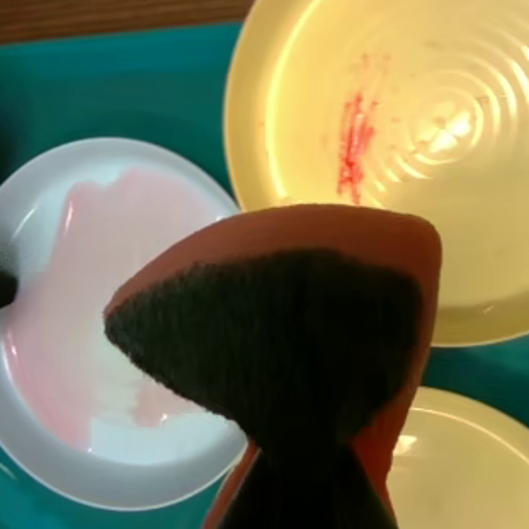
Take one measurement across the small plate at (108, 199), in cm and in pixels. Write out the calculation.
Real span ≈ 19.9 cm
Opposite edges: (91, 140), (104, 507)
Apparent span = sqrt((104 - 91)^2 + (507 - 140)^2) = 367 px
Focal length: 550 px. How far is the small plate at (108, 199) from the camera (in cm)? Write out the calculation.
Depth = focal length * real span / apparent span = 550 * 19.9 / 367 = 29.8 cm
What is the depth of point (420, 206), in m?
0.25
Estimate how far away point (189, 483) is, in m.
0.28
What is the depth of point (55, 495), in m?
0.32
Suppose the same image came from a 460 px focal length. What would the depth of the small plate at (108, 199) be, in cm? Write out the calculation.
Depth = focal length * real span / apparent span = 460 * 19.9 / 367 = 24.9 cm
